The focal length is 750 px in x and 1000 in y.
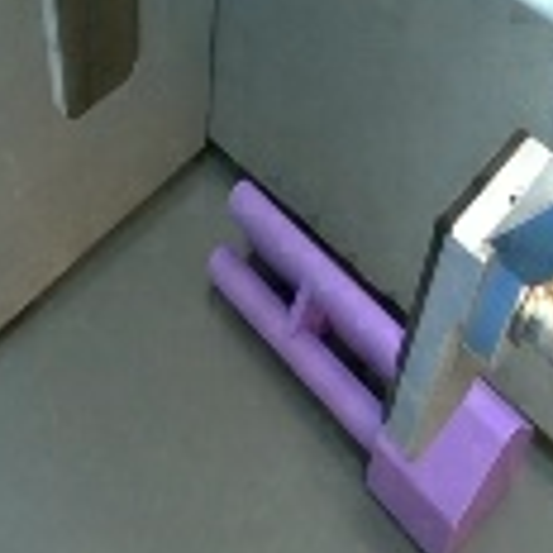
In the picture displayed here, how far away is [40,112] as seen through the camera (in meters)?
0.352

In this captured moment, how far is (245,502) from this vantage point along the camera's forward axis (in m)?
0.314

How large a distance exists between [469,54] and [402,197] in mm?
55

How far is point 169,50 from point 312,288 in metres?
0.134

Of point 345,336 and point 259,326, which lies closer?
point 345,336

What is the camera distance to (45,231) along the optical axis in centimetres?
35.3

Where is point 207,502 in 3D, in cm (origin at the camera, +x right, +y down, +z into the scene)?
(-2.9, 7.2, 31.2)

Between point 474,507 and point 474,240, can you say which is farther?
point 474,507

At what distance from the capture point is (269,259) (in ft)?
1.141

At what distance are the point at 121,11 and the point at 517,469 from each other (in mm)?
240

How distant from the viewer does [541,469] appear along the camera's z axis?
33.6 cm

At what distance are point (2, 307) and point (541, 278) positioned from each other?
28.2 cm

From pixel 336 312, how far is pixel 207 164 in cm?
12.5

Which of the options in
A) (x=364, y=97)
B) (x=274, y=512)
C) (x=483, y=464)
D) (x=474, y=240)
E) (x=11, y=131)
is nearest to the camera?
(x=474, y=240)

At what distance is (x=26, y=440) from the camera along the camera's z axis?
0.318m

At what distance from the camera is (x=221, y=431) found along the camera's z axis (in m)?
0.331

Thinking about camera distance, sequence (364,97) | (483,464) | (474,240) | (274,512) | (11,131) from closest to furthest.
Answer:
(474,240) → (483,464) → (274,512) → (11,131) → (364,97)

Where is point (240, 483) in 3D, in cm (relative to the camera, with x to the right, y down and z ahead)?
(-1.5, 6.7, 31.8)

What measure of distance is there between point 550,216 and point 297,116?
0.956 ft

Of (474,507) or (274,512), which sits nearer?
(474,507)

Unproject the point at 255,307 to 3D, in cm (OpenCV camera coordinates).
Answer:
(-1.0, 1.1, 34.9)

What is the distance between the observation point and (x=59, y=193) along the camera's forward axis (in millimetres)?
357

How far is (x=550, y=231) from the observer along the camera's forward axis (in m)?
0.106
